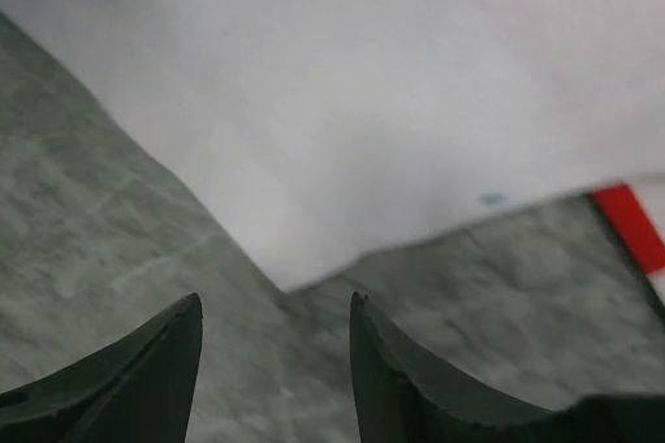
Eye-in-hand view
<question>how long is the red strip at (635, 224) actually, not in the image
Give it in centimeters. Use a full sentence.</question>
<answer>From one end to the other, the red strip at (635, 224) is roughly 3.0 cm.</answer>
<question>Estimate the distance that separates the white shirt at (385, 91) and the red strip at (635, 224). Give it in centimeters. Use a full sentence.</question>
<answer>A string stretched from the white shirt at (385, 91) to the red strip at (635, 224) would measure 8.5 cm.</answer>
